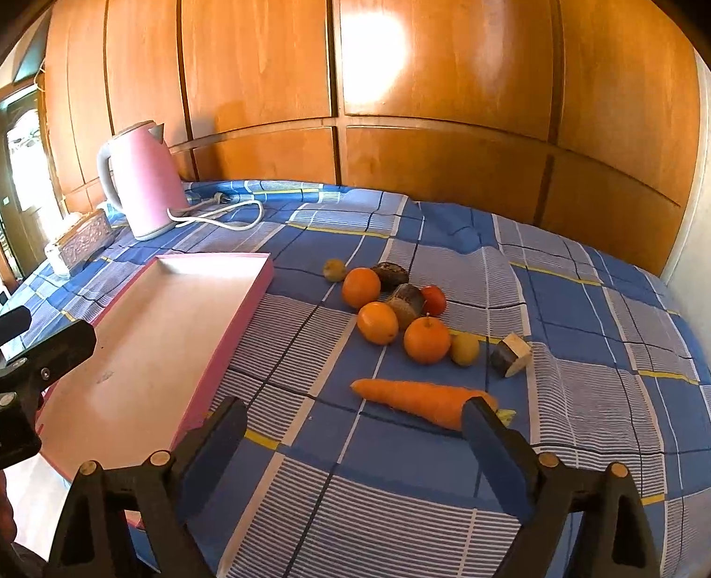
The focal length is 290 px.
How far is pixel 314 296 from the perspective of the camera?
0.992 feet

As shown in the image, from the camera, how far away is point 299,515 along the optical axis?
12.8 cm

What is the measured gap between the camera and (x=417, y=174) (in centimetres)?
48.2

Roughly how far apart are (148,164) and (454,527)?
659mm

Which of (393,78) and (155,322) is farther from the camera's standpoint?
(393,78)

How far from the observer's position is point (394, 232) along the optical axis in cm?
40.2

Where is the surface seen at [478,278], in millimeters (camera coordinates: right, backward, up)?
(146, -322, 15)

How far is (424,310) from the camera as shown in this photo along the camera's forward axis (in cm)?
26.7

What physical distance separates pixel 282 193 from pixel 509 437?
0.576 metres

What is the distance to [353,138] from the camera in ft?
1.563

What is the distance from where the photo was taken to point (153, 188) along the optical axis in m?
0.433

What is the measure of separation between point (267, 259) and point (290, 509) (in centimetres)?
24.4

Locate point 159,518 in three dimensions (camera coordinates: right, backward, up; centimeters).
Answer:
(-4.4, -3.7, -5.0)

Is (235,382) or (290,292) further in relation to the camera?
(290,292)

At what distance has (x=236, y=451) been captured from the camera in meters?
0.161

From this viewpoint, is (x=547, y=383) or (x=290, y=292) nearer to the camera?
(x=547, y=383)

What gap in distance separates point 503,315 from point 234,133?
0.605 meters
